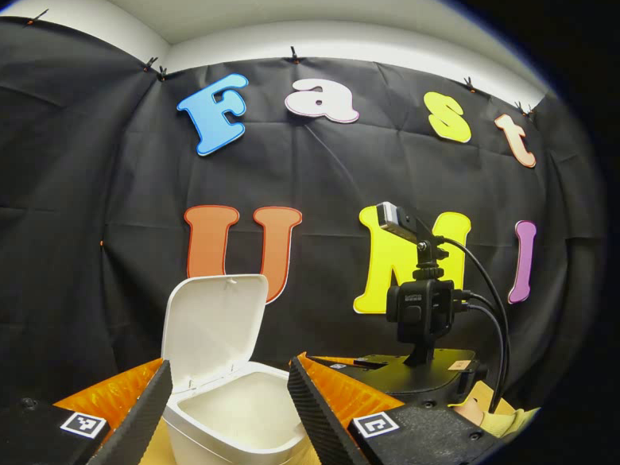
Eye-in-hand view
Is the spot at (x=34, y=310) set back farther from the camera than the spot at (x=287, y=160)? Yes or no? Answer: No.
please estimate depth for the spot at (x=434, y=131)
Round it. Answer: 68 cm.
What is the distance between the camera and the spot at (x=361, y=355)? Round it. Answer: 56 cm.
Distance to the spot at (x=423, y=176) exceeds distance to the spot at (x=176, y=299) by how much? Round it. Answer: 44 cm.
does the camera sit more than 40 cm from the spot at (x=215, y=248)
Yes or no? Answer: Yes.
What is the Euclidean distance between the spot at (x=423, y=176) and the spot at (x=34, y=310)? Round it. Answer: 105 cm.
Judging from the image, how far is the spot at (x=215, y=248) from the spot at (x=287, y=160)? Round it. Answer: 32 cm.
